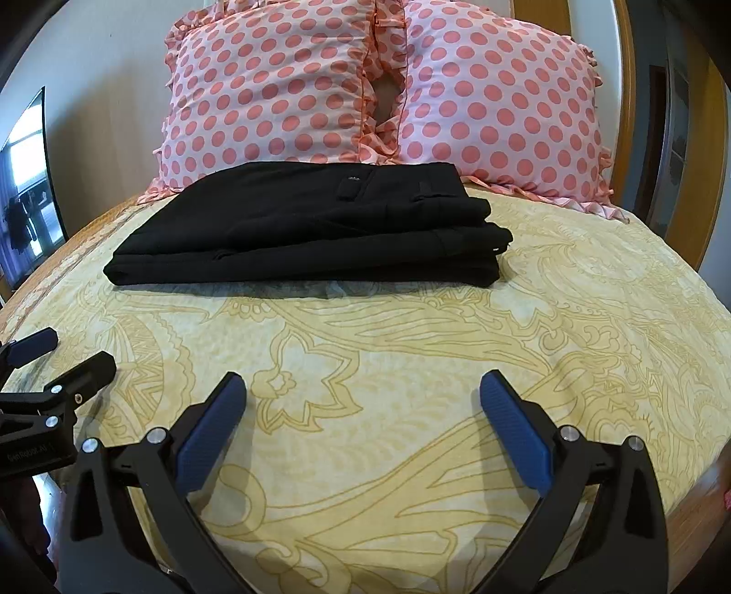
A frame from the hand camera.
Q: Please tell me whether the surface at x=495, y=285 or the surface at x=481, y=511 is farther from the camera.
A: surface at x=495, y=285
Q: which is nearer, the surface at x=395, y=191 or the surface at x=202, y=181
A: surface at x=395, y=191
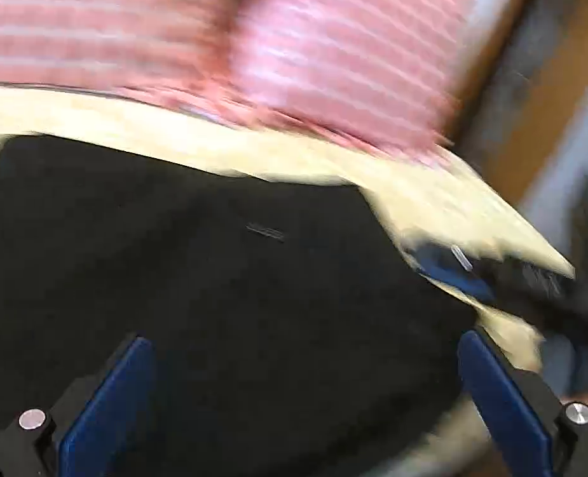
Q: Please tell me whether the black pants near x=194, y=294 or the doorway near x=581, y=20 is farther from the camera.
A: doorway
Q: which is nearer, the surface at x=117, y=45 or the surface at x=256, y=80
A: surface at x=117, y=45
